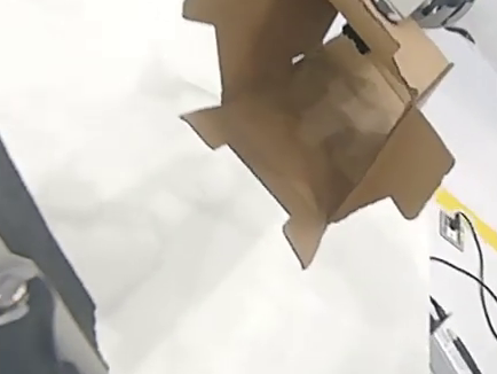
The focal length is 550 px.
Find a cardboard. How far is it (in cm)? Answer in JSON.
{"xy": [315, 111], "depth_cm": 31.3}
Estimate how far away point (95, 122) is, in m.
0.428
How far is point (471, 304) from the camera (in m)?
1.768
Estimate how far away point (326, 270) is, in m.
0.526
